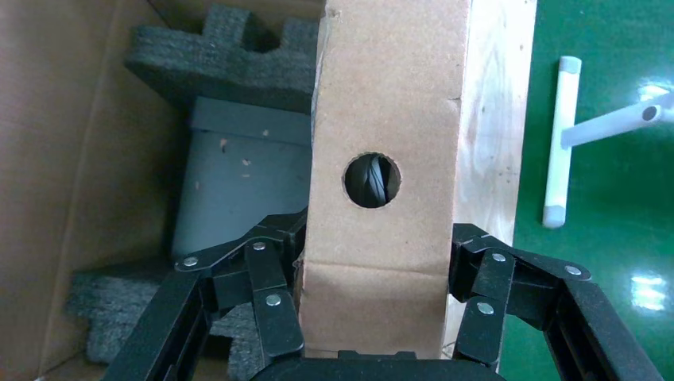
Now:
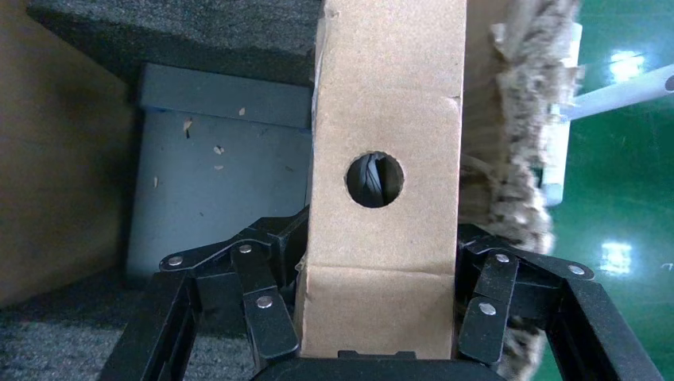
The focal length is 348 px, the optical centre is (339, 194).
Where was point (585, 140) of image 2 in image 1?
[587, 166]
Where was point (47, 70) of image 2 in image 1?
[130, 101]
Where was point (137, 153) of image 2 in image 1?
[185, 163]
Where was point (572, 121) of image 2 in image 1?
[573, 148]
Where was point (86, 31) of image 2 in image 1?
[159, 75]
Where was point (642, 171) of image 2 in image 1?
[647, 197]
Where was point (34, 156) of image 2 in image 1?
[117, 162]
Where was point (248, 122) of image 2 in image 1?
[270, 141]
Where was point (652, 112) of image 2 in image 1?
[655, 140]
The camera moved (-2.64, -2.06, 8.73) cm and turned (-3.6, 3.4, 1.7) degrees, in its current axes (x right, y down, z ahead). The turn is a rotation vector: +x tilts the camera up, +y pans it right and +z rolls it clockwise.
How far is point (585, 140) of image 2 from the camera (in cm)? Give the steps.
Same point in image 1: (587, 166)
Lens distortion: small
Corrected for the turn = (587, 166) rotated by (3.6, -3.4, -1.7) degrees = (558, 139)
Parallax in x = 558 - 585 = -27 px
Pixels from centre = 558 - 339 = 219 px
Depth = (focal length × move right - pixels from centre × move ahead) / parallax = (348 × (-2.64) - 219 × 8.73) / (-27) = (-918.72 - 1911.87) / (-27) = -2830.59 / (-27) = 104.8 cm
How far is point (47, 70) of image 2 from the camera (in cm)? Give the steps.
Same point in image 1: (130, 101)
Lens distortion: small
Corrected for the turn = (130, 101) rotated by (3.6, -3.4, -1.7) degrees = (93, 80)
Parallax in x = 93 - 47 = 46 px
Pixels from centre = 93 - 339 = -246 px
Depth = (focal length × move right - pixels from centre × move ahead) / parallax = (348 × (-2.64) - (-246) × 8.73) / 46 = (-918.72 - (-2147.58)) / 46 = 1228.86 / 46 = 26.7 cm
